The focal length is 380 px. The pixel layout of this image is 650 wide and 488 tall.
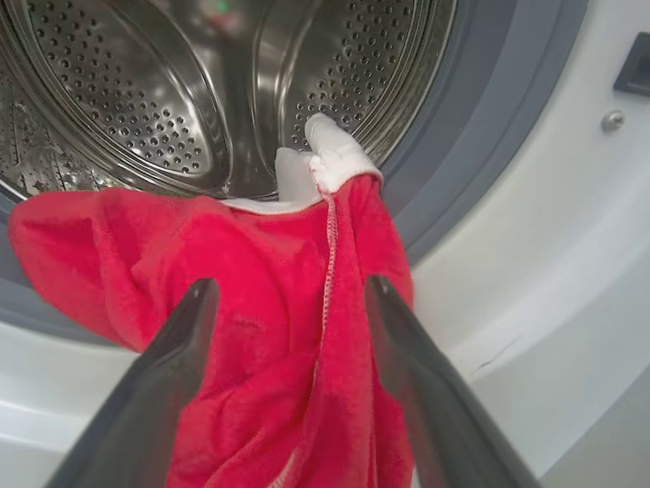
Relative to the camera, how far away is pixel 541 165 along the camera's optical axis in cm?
15.5

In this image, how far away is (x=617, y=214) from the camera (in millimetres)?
165

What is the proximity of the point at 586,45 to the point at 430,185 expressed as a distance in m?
0.070

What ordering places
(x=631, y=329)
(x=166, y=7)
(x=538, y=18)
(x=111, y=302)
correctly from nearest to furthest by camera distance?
(x=538, y=18), (x=111, y=302), (x=631, y=329), (x=166, y=7)

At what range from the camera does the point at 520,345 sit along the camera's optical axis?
193mm

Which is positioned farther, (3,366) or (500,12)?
(3,366)

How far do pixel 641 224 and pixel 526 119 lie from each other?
70mm

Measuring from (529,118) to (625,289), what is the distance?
0.094 m

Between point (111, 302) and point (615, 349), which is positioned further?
point (615, 349)

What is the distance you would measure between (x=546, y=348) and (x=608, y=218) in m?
0.068

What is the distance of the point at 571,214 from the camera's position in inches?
6.60

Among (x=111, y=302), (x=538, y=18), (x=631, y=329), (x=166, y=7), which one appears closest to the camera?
(x=538, y=18)

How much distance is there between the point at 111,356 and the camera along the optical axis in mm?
193

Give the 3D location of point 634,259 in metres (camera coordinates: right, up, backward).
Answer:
(0.131, -0.007, -0.168)

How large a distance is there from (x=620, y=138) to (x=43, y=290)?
0.842 feet

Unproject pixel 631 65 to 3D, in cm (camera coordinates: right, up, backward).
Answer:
(10.9, 6.3, -13.5)

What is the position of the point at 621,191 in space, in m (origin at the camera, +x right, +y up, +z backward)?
(0.122, 0.022, -0.161)

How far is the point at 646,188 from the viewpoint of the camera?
0.521 ft

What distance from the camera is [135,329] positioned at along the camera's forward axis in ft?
0.506

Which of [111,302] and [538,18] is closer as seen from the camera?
[538,18]

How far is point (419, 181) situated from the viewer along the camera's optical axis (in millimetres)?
155

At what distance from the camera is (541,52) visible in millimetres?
128

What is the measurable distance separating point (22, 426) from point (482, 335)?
0.859 ft
